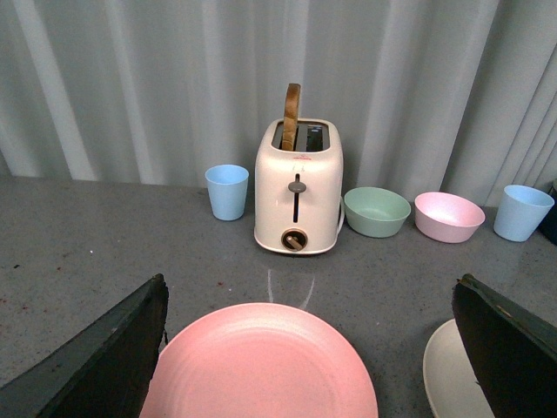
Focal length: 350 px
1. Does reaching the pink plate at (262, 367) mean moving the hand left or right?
left
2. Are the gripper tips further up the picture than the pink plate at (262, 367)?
yes
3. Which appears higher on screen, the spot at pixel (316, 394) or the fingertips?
the fingertips
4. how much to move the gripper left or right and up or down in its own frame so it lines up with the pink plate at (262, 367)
left by 1.0 in; down by 10.8 in
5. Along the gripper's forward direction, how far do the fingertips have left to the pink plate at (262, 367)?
6.8 in
